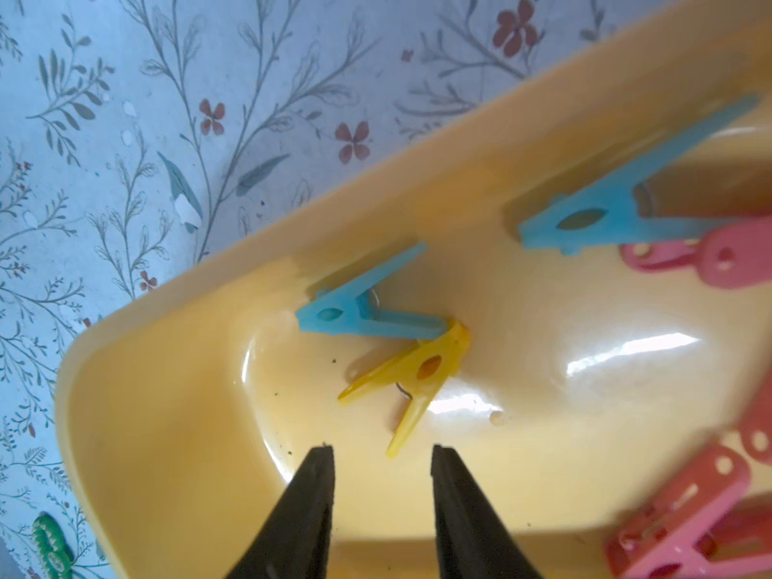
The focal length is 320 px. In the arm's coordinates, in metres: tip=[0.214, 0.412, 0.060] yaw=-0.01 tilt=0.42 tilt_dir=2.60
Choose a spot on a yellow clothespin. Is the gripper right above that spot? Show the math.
Yellow clothespin: pixel (429, 368)
Going straight down, the gripper lands at: (415, 400)
Offset right in the picture: about 0.006 m
Offset up in the picture: about 0.016 m
Picture right, in the arm's axes = (cos(yaw), sin(yaw)) = (cos(-0.01), sin(-0.01)) = (1.000, -0.010)
Picture up, in the arm's axes = (-sin(yaw), cos(yaw)) = (0.010, 1.000)
Move = offset right * picture right + offset up * picture up = 0.006 * (1.000, -0.010) + 0.016 * (0.010, 1.000) = (0.006, 0.016) m
New position = tip + move = (0.214, 0.412) + (0.006, 0.016) = (0.220, 0.428) m
Distance to move = sqrt(0.006^2 + 0.016^2) = 0.017 m
Lined up (within 0.02 m)? 0.017 < 0.02, so yes
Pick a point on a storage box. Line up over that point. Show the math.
Storage box: pixel (147, 402)
Going straight down, the gripper lands at: (415, 400)
Offset right in the picture: about -0.090 m
Offset up in the picture: about 0.003 m
Picture right, in the arm's axes = (cos(yaw), sin(yaw)) = (cos(-0.01), sin(-0.01)) = (1.000, -0.010)
Picture up, in the arm's axes = (-sin(yaw), cos(yaw)) = (0.010, 1.000)
Move = offset right * picture right + offset up * picture up = -0.090 * (1.000, -0.010) + 0.003 * (0.010, 1.000) = (-0.090, 0.004) m
New position = tip + move = (0.214, 0.412) + (-0.090, 0.004) = (0.124, 0.416) m
Distance to move = sqrt((-0.090)^2 + 0.004^2) = 0.090 m
Lined up already (within 0.02 m)? 0.090 >= 0.02, so no
